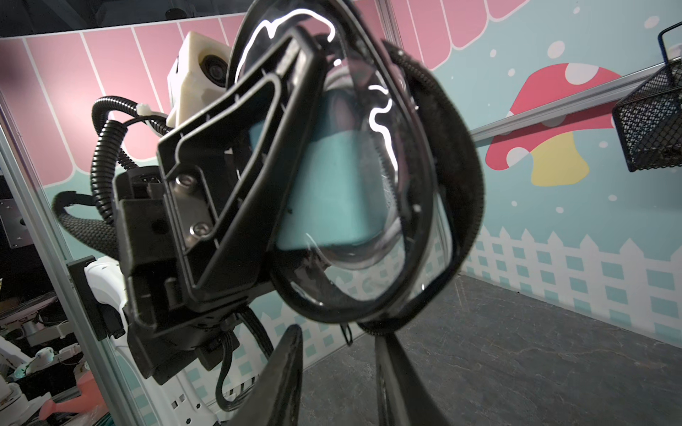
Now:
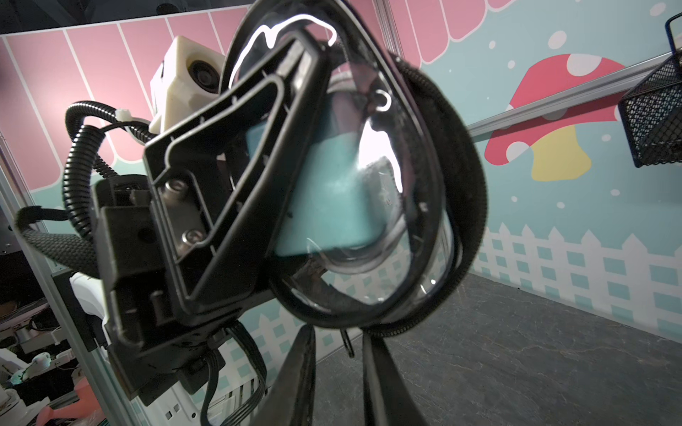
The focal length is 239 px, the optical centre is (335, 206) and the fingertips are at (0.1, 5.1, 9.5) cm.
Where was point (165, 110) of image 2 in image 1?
[180, 105]
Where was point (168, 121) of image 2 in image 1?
[181, 116]
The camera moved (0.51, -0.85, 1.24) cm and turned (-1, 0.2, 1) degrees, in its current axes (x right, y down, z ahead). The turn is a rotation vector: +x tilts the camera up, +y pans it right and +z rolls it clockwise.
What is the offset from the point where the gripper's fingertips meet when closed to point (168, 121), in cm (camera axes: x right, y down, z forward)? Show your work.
Match in image 1: (181, 116)
Lens distortion: small
Corrected for the turn = (181, 116) rotated by (1, -0.2, -1) degrees = (177, 114)
Parallax in x = 177 - 168 = 9 px, too small to triangulate
Estimated depth ≈ 12.6 cm
Right of the camera ≈ -8.8 cm
Down from the camera ≈ -4.2 cm
Offset = (right, down, depth) - fingertips = (-8.8, -4.2, 12.6) - (0.1, 5.1, 9.5) = (-8.9, -9.3, 3.1) cm
Is that point where the fingertips would close? no
